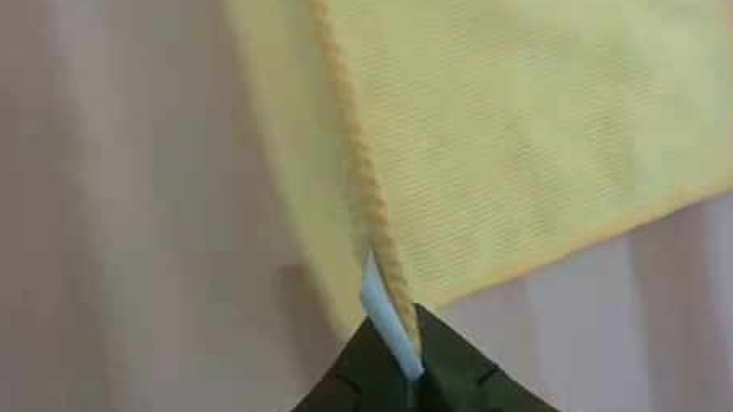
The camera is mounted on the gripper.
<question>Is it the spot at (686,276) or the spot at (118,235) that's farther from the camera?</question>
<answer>the spot at (686,276)</answer>
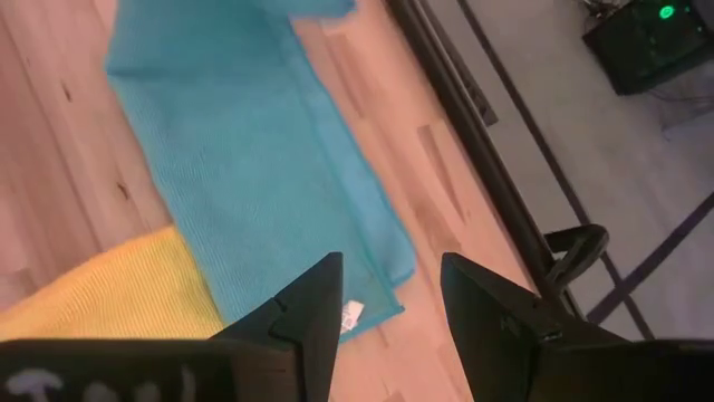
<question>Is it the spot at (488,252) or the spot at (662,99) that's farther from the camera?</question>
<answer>the spot at (662,99)</answer>
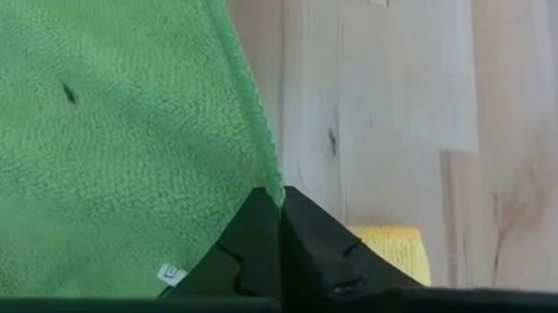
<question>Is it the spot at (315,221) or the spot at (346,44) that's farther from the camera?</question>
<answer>the spot at (346,44)</answer>
